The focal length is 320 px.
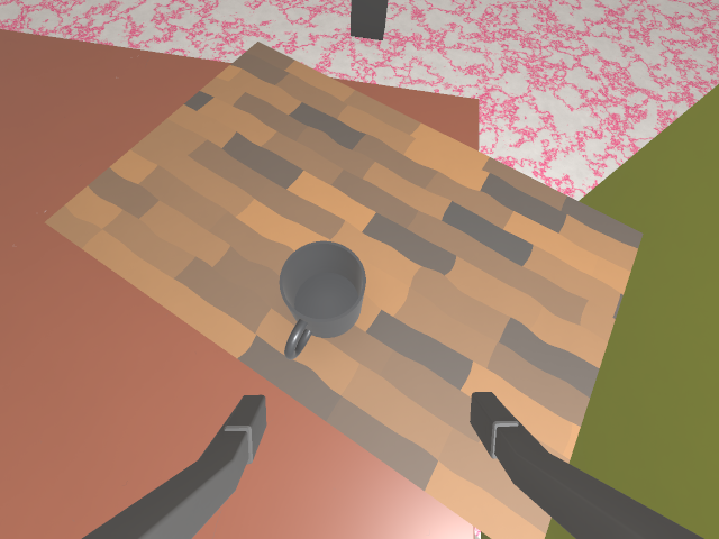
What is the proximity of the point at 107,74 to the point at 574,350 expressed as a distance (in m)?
0.785

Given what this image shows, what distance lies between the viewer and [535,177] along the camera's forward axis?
1.465 meters

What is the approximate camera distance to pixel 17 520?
11.87 inches

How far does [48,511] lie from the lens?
30.5cm

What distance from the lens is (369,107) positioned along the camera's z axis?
20.15 inches

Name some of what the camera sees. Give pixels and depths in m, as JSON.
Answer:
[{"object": "mug", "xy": [321, 292], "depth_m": 0.391}]

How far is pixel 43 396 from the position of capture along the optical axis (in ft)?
1.117

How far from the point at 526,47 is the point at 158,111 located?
205.6cm

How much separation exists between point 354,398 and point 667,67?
8.423 feet

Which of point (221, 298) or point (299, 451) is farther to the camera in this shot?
point (221, 298)

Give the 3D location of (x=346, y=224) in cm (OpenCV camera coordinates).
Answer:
(-1.7, -6.1, 43.2)

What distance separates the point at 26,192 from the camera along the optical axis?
429 millimetres

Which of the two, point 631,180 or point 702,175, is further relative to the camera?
point 631,180

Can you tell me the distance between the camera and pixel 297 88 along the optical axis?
0.520 metres

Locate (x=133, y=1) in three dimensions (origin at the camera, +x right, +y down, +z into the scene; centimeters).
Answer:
(-125.8, -148.9, 179.0)

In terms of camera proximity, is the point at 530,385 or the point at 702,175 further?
the point at 702,175

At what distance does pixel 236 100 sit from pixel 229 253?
0.865 ft

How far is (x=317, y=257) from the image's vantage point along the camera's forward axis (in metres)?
0.356
